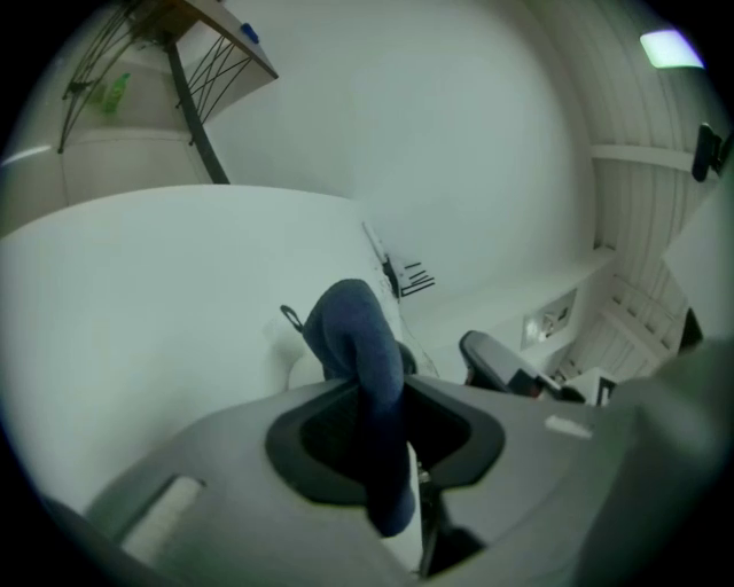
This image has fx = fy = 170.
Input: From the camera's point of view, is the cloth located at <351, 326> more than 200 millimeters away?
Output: No.
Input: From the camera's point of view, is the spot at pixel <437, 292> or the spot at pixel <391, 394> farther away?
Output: The spot at pixel <437, 292>.
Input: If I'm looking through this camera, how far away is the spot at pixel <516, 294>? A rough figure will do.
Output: Approximately 1097 millimeters.
